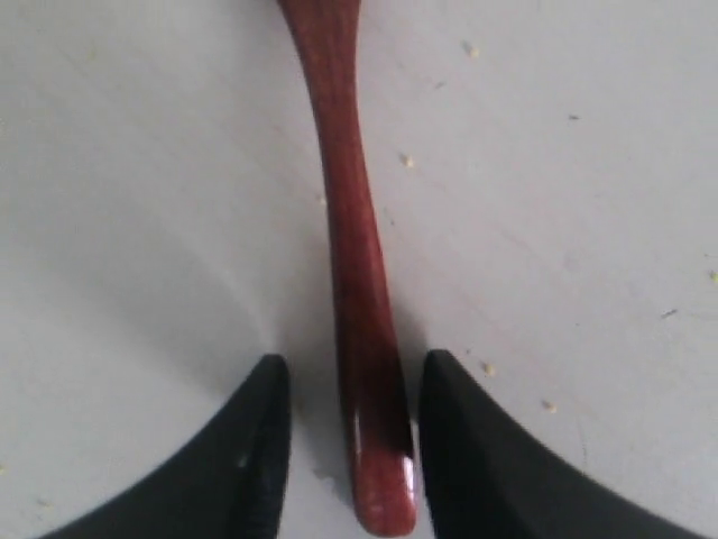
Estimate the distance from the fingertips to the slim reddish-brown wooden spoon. 7.6 centimeters
